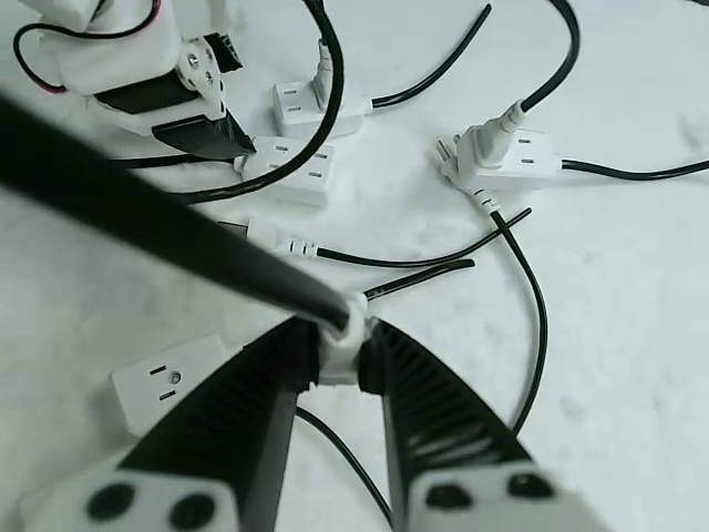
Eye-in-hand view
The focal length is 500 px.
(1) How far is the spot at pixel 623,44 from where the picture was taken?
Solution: Around 34.7 centimetres.
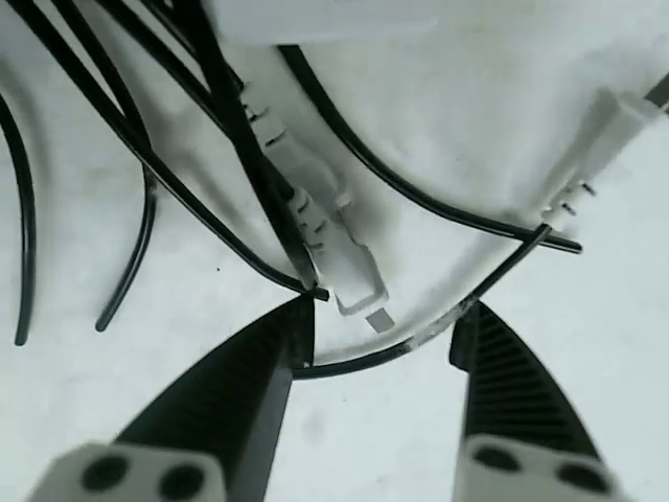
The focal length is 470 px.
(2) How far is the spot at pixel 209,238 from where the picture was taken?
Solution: Around 14.3 centimetres.
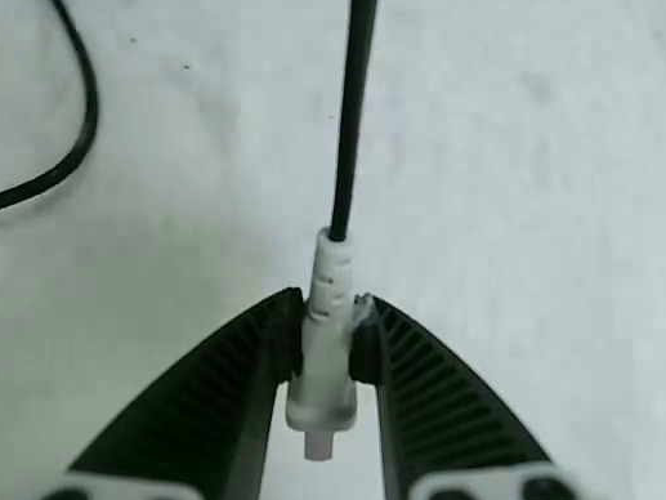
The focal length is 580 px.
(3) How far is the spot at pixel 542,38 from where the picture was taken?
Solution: Around 20.0 centimetres.
